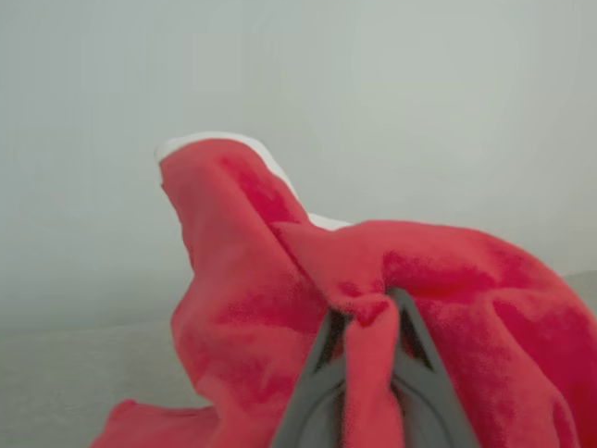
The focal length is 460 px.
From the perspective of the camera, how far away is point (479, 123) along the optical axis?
0.56m

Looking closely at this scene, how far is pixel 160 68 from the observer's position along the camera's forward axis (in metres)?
0.43

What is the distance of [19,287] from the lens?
1.699 ft

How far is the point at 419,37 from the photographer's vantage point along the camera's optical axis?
0.47 meters

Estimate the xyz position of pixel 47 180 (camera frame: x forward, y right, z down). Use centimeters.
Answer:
(46.0, -23.3, -4.1)

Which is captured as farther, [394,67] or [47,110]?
[394,67]

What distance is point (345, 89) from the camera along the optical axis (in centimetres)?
48.7

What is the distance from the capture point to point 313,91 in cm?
47.8

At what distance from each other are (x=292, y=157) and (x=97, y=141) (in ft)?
0.62

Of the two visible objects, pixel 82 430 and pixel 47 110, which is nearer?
pixel 82 430

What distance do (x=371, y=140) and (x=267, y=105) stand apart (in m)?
0.13

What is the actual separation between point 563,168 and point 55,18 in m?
0.65

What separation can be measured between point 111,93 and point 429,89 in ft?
1.07

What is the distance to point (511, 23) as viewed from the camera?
49.3 centimetres

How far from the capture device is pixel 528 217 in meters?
0.69

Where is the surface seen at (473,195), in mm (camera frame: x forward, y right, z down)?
(628, 248, -41)

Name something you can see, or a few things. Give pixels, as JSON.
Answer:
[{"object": "red garment", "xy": [417, 285]}]

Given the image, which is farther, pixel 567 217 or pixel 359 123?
pixel 567 217
